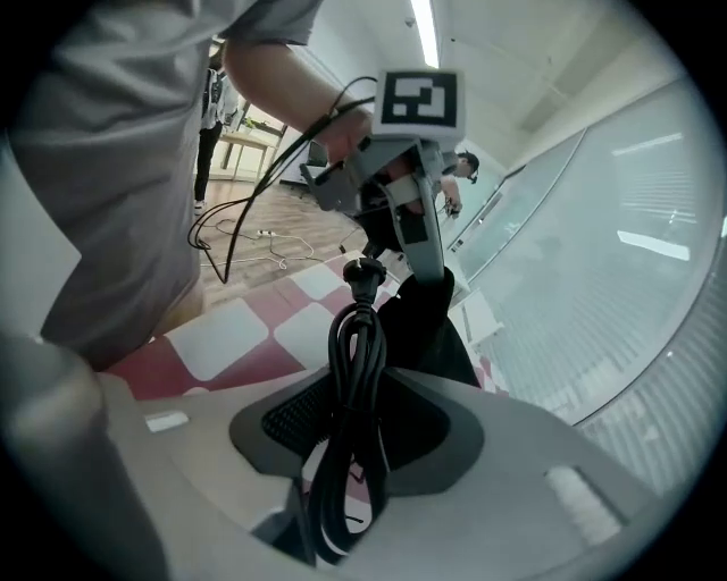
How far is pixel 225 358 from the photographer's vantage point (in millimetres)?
132

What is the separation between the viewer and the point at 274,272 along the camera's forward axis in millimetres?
1256

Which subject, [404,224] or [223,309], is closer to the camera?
[404,224]

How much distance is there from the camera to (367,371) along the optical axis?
10.0 cm

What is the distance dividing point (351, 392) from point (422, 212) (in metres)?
0.136

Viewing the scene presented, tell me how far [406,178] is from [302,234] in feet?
6.516

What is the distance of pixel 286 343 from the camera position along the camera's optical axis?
0.597ft

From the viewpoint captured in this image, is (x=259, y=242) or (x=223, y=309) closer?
(x=223, y=309)

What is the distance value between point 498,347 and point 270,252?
1.661 m

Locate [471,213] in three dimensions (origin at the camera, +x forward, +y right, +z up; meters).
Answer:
(2.384, 1.768, 1.168)

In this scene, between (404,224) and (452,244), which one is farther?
(452,244)

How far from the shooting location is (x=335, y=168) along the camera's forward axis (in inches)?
5.54

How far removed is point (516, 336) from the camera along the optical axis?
480 millimetres

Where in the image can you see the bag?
[428, 328]

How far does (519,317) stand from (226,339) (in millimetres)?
833

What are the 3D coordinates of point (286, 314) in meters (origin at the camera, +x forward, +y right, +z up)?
(0.209, -0.097, -0.037)

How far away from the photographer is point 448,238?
8.741ft

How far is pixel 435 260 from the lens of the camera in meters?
0.139
